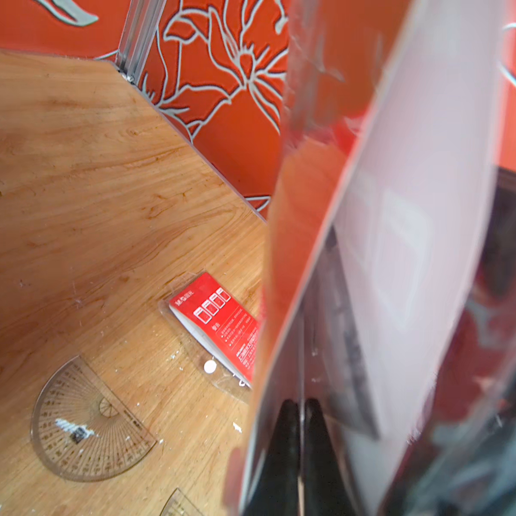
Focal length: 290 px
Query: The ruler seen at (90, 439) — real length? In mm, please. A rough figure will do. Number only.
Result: 86
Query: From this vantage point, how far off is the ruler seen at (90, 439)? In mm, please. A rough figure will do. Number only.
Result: 226
